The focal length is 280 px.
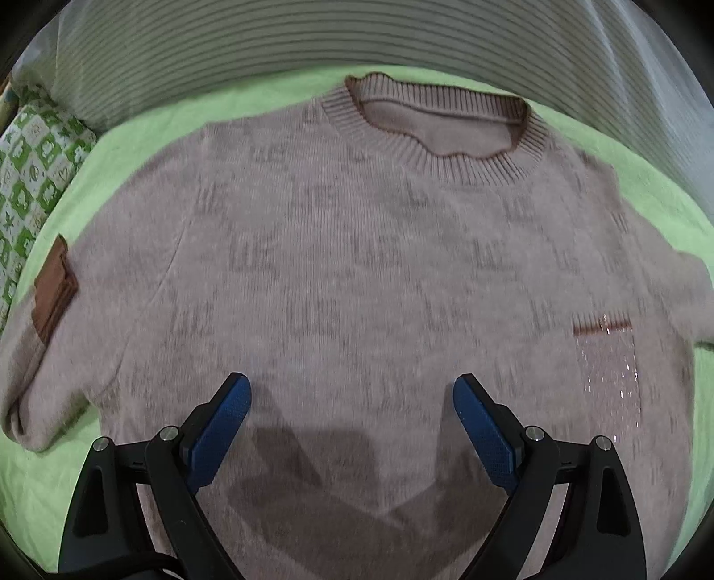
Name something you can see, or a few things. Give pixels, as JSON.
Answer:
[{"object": "large striped pillow", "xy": [312, 40]}, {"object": "sparkly chest pocket", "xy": [607, 362]}, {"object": "beige knit sweater", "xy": [357, 267]}, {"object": "green sheet", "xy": [58, 481]}, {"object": "green-and-white patterned cushion", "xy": [31, 178]}]

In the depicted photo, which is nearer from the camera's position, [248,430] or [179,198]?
[248,430]

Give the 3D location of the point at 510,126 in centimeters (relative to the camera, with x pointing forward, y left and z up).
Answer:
(19.1, -15.1, 16.4)

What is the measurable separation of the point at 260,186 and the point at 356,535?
19.9 cm

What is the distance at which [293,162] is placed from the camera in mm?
167

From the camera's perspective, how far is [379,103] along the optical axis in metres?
0.189

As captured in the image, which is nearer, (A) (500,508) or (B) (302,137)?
(A) (500,508)

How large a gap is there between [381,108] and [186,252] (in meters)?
0.186

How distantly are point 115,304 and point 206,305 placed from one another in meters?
0.075

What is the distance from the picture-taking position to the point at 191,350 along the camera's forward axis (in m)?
0.121

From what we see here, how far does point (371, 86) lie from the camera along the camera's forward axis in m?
0.188

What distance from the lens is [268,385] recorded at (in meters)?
0.117

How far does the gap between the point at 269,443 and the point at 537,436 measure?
105mm

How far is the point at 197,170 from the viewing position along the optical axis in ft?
0.542

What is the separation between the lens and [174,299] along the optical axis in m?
0.131

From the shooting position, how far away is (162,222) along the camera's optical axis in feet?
0.489

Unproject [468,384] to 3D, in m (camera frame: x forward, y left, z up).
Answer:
(0.098, -0.046, -0.033)
